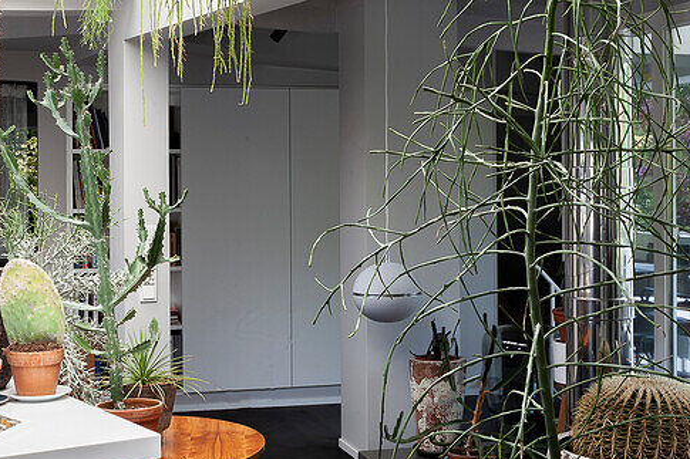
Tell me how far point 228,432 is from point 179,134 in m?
3.68

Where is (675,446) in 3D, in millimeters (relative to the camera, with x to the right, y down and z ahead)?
(1101, 727, 3604)

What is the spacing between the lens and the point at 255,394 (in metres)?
7.12

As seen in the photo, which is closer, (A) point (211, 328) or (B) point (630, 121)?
(B) point (630, 121)

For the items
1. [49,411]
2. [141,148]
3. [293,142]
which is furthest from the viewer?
[293,142]

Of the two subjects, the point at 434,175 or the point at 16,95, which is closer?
the point at 434,175

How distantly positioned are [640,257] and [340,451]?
2023 millimetres

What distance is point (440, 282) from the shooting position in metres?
5.55

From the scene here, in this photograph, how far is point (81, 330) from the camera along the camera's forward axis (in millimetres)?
3933

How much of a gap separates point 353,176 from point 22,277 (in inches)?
96.6

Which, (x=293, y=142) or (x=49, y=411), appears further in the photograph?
(x=293, y=142)

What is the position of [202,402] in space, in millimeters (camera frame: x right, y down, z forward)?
(-927, 1129, 6988)

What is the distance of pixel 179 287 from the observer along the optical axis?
7424 millimetres

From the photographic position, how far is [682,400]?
3647 millimetres

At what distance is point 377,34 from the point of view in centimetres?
541

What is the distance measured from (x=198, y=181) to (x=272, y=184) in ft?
1.60

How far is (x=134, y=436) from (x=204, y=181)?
4.18 m

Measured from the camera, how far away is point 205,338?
6.92 metres

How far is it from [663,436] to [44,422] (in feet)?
6.63

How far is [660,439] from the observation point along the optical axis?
11.7 feet

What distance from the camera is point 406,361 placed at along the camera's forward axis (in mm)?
5561

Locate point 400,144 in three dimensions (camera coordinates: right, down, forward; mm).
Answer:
(273, -422, 5310)

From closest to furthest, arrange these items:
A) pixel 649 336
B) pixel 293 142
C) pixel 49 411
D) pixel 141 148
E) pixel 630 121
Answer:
pixel 630 121 < pixel 49 411 < pixel 649 336 < pixel 141 148 < pixel 293 142
